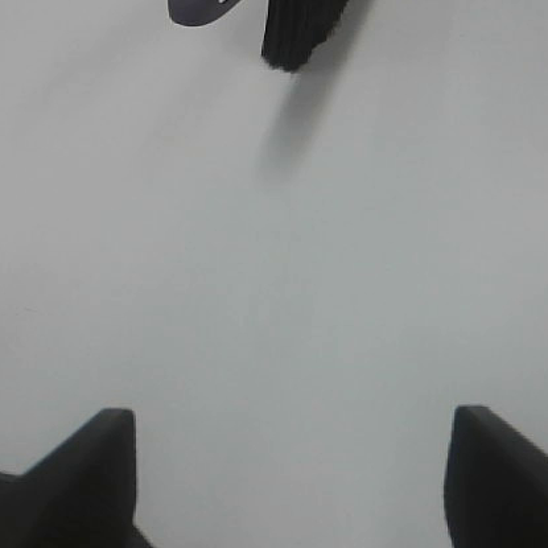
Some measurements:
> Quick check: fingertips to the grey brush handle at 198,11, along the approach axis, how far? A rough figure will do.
29 cm
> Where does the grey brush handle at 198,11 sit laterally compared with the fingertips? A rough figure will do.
4 cm left
